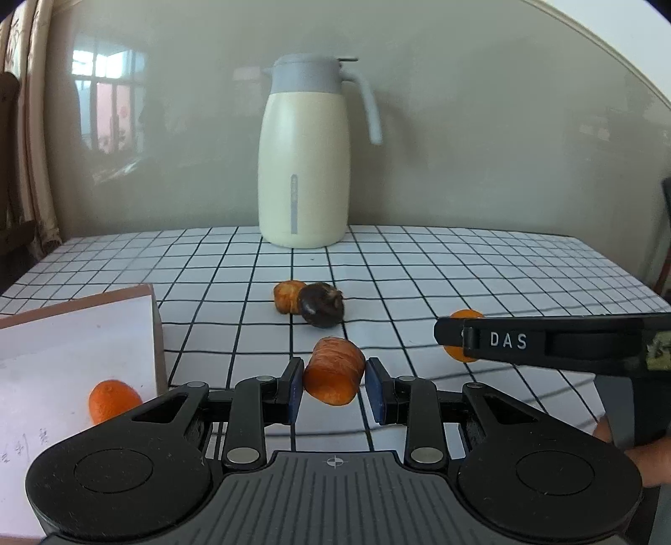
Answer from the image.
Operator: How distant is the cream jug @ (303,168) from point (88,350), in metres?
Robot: Estimated: 0.317 metres.
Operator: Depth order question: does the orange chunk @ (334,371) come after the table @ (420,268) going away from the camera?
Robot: No.
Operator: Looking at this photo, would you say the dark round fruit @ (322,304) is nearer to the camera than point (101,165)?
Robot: Yes.
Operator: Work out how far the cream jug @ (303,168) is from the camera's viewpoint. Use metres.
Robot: That's 0.373 metres.
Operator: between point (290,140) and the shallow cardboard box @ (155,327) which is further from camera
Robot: I think point (290,140).
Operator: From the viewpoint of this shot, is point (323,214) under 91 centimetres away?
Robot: Yes.
